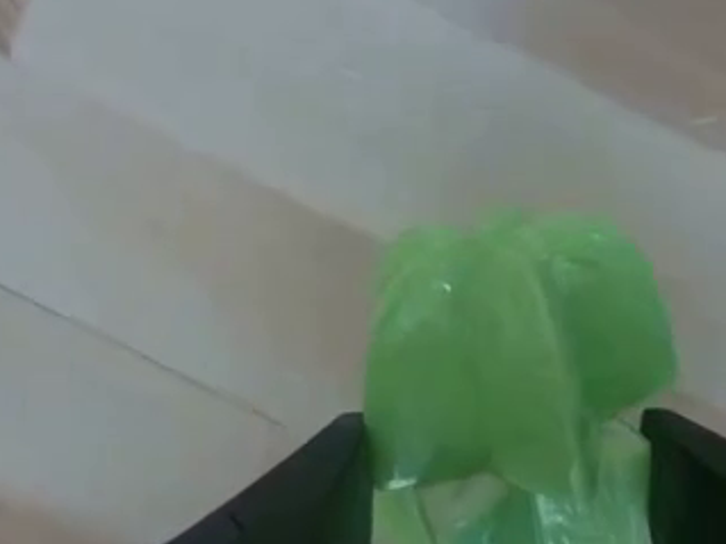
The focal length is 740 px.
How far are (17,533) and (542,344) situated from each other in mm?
132

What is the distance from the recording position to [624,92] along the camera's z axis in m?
0.14

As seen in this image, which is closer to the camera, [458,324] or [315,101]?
[458,324]

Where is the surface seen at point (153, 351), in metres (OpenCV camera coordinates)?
(-0.043, 0.017, 0.159)

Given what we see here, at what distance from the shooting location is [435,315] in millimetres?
110

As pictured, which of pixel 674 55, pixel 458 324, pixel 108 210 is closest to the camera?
pixel 458 324

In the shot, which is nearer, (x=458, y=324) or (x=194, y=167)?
(x=458, y=324)

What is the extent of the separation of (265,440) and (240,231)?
4.4 cm

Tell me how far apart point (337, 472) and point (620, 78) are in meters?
0.09

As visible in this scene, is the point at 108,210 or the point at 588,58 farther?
the point at 108,210

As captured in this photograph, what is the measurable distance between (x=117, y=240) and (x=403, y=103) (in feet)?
0.21

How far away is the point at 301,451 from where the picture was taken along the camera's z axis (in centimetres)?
9.1

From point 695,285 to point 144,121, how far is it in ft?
0.37

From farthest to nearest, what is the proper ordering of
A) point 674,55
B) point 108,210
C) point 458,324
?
point 108,210 → point 674,55 → point 458,324

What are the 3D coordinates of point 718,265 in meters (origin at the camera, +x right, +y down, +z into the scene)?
(0.068, -0.001, 0.136)

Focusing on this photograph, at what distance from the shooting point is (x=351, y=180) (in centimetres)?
14.7

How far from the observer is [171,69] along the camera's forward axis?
150mm

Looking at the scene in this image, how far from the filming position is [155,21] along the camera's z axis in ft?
0.49

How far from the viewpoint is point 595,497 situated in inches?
4.20

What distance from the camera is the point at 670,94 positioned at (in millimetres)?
134

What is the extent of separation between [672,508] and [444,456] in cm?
3.3

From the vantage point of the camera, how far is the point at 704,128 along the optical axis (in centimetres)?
13.4

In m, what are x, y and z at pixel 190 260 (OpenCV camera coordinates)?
(-0.035, -0.002, 0.155)
